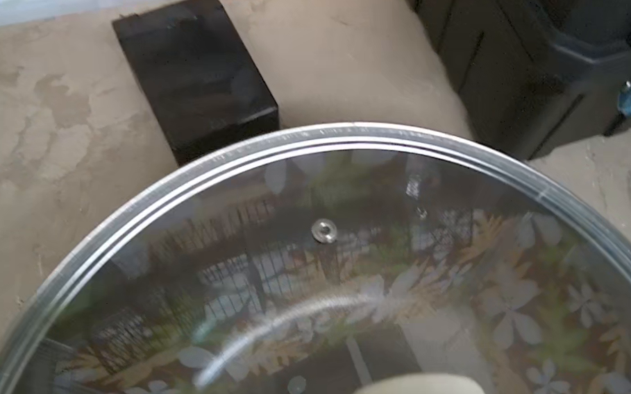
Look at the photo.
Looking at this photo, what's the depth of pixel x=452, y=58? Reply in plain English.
From the viewpoint of this photo, pixel x=452, y=58 is 36 cm away.
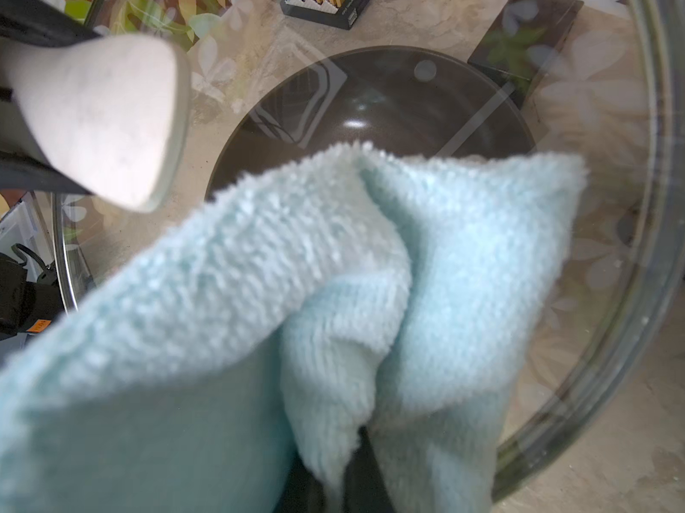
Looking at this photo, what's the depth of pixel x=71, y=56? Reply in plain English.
From the viewpoint of this photo, pixel x=71, y=56 is 8 cm away.
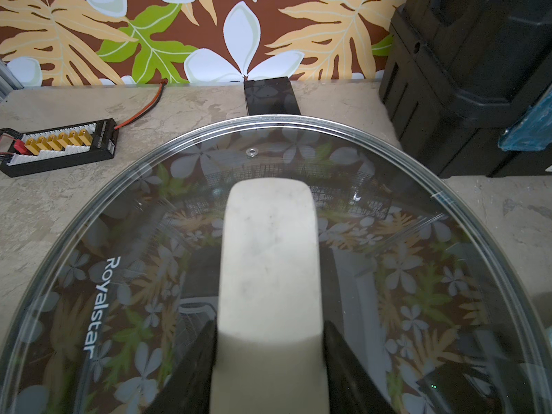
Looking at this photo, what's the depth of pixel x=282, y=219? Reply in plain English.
From the viewpoint of this photo, pixel x=282, y=219 is 10 cm away.
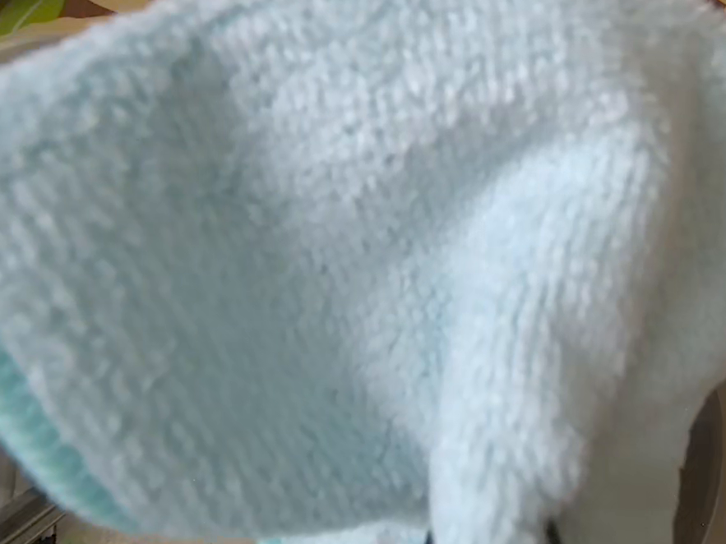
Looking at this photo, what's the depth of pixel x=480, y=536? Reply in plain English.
From the viewpoint of this photo, pixel x=480, y=536 is 7 cm away.
